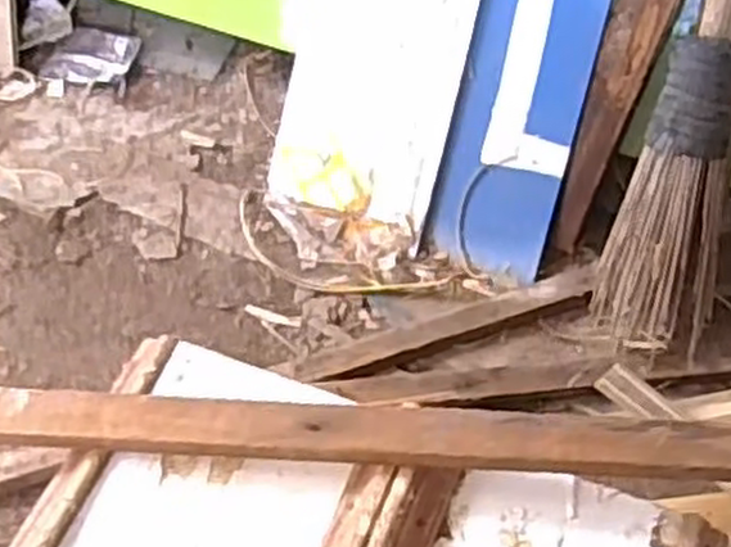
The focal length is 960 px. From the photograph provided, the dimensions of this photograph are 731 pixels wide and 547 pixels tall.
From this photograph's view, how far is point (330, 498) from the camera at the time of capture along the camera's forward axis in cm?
57.5

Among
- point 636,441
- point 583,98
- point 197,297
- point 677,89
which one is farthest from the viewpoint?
point 197,297

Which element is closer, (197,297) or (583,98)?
(583,98)

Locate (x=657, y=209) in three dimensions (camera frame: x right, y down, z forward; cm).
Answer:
(25.5, -5.5, 81.2)

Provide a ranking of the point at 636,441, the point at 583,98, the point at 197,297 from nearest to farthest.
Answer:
1. the point at 636,441
2. the point at 583,98
3. the point at 197,297

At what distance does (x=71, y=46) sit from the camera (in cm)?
117.2

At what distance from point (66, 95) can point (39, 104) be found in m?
0.030

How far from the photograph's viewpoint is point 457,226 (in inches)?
38.09

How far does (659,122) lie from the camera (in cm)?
80.6

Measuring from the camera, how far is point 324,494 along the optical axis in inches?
22.72

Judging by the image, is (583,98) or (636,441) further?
(583,98)

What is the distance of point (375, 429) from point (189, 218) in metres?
0.562

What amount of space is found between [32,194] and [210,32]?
0.264 meters

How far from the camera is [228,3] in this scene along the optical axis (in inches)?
43.21

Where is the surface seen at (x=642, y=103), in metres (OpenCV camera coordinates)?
(0.265, -0.163, 0.883)

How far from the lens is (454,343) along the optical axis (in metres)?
0.934

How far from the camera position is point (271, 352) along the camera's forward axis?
968mm

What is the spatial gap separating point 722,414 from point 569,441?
401 millimetres

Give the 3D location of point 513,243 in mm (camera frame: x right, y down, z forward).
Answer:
(148, -30, 950)

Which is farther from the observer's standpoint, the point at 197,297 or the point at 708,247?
the point at 197,297

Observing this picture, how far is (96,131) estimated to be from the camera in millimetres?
1125

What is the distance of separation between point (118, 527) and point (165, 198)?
1.738ft

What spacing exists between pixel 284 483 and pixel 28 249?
22.74 inches
